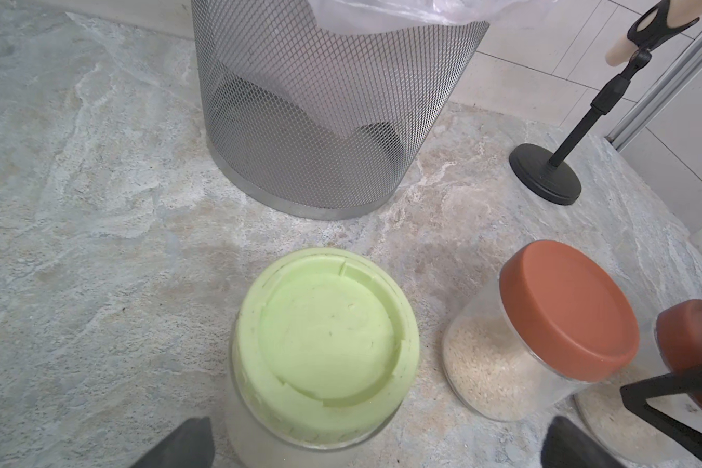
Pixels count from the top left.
**Question:** which of the jar at (x=544, y=331) and the black stand at (x=541, y=169) does the camera see from farther away
A: the jar
B: the black stand
**Answer:** B

**Question:** If you measured the jar at (x=544, y=331) with a tape, what would you get along its longest side?
A: 15 millimetres
B: 30 millimetres
C: 128 millimetres
D: 62 millimetres
**Answer:** C

